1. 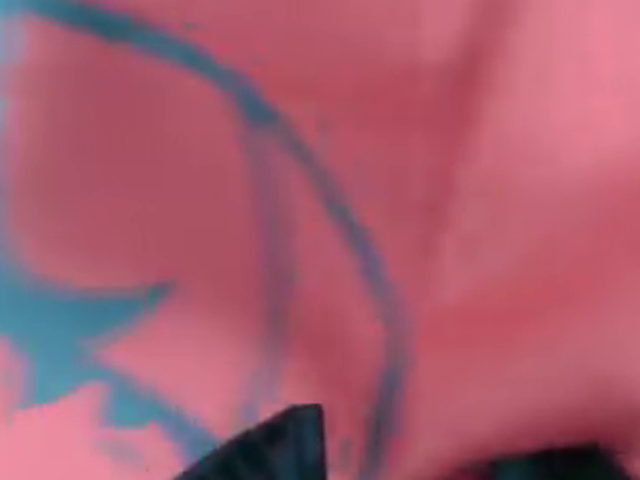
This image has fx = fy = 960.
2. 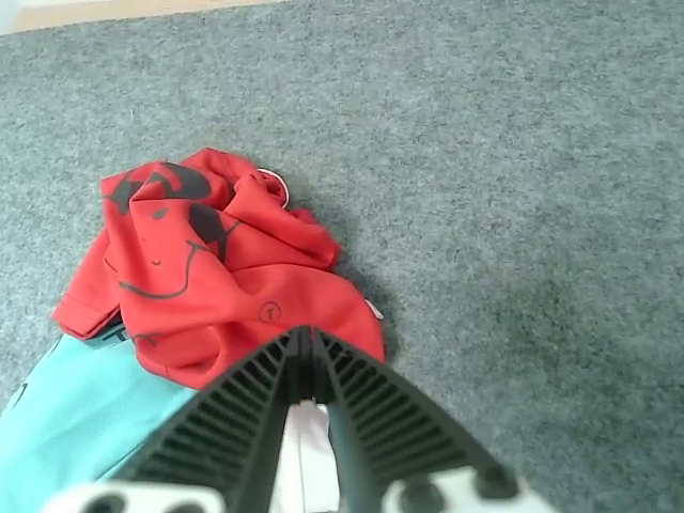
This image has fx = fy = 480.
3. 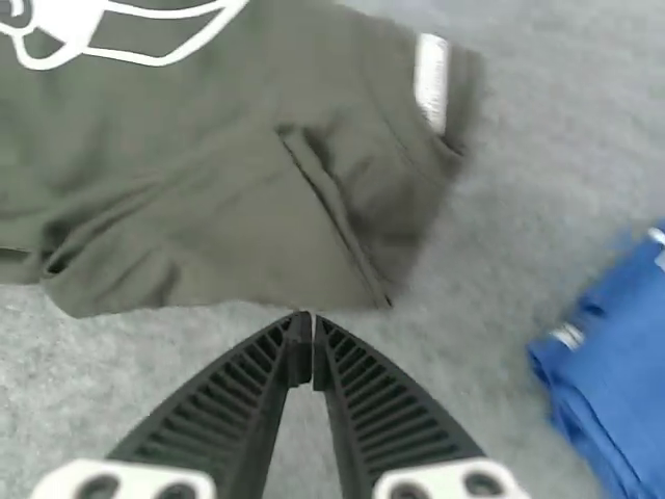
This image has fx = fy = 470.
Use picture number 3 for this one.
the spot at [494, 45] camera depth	0.238 m
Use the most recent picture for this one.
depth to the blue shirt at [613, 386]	0.219 m
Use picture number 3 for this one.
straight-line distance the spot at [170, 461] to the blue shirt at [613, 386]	0.210 m
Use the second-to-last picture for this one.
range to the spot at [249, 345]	0.240 m
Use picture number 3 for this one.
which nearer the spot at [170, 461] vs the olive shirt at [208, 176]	The spot at [170, 461]
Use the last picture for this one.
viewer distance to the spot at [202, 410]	0.093 m
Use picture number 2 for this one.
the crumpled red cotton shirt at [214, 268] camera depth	0.229 m
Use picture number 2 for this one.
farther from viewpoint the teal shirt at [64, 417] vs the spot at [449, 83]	The spot at [449, 83]
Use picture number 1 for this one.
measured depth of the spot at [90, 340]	0.151 m
